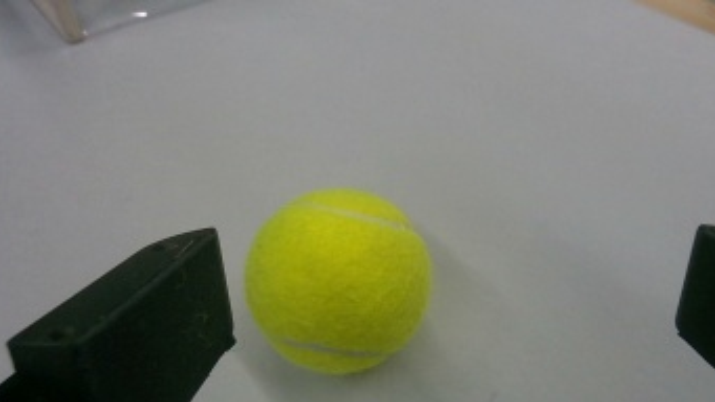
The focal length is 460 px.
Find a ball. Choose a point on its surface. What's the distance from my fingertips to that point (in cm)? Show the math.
Where the fingertips would meet: at (456, 277), depth ≈ 11.2 cm
Ball: at (338, 279), depth ≈ 13.6 cm
Forward = object depth - fingertip depth = 13.6 - 11.2 = 2.4 cm
Right of the fingertips ≈ -3.3 cm
Down from the fingertips ≈ 0.2 cm
Total distance = √(forward² + right² + down²) = √(2.4² + (-3.3)² + 0.2²) = 4.1 cm
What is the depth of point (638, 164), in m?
0.252
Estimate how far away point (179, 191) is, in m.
0.237
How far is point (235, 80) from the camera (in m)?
0.298
